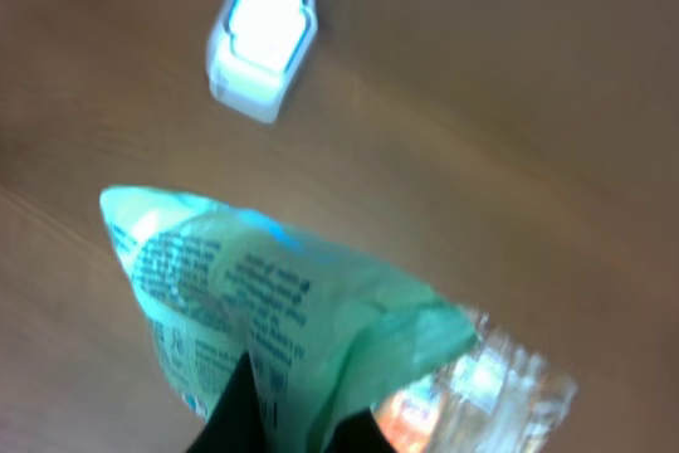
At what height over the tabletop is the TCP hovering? 0.35 metres
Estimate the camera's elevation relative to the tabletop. 0.45 metres
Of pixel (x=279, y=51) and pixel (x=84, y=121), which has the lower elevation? Pixel (x=84, y=121)
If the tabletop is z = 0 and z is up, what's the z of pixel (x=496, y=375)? 0.04 metres
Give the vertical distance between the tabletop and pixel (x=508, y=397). 0.04 metres
